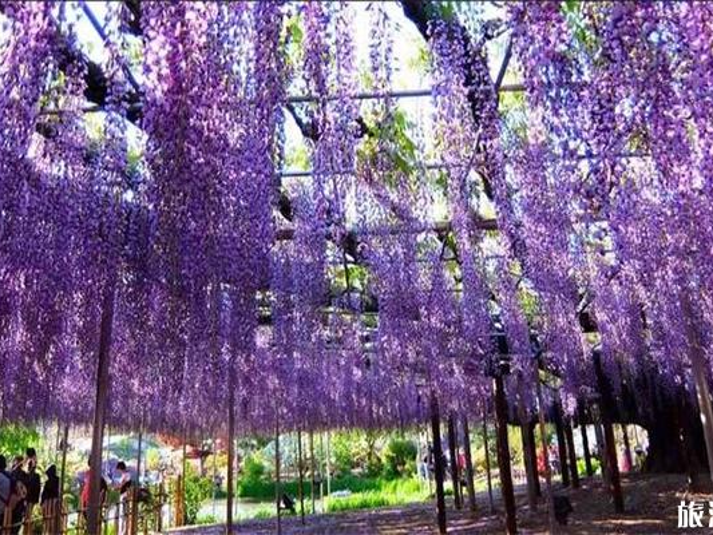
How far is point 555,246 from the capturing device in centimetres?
729

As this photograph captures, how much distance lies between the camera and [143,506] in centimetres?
1404

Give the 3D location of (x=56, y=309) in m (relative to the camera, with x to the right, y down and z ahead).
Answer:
(-2.60, 0.37, 6.54)

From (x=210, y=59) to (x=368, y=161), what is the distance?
273cm

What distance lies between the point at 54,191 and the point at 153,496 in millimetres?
11185

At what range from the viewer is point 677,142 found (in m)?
3.92

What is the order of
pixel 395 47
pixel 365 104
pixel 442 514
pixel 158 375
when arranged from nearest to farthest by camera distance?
pixel 395 47 < pixel 365 104 < pixel 158 375 < pixel 442 514

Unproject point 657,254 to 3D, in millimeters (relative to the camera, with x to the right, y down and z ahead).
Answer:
(2714, -115, 6679)

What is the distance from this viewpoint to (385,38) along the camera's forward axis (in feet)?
15.1

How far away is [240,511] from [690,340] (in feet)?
61.8

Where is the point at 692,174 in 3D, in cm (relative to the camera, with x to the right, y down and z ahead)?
(196, -54, 433)

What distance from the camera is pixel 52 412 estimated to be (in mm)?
14455

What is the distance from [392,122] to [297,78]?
100 centimetres

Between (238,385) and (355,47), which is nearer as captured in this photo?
(355,47)

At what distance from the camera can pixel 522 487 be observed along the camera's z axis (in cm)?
2219

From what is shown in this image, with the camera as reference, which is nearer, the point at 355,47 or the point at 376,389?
the point at 355,47

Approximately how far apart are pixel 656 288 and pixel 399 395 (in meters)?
9.72

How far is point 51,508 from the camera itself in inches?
367

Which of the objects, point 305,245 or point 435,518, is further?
point 435,518

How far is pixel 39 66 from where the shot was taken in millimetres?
3844

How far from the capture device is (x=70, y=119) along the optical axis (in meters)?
5.17

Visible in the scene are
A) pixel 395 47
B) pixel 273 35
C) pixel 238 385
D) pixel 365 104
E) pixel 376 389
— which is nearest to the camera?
pixel 273 35

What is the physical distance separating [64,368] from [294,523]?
26.2 feet
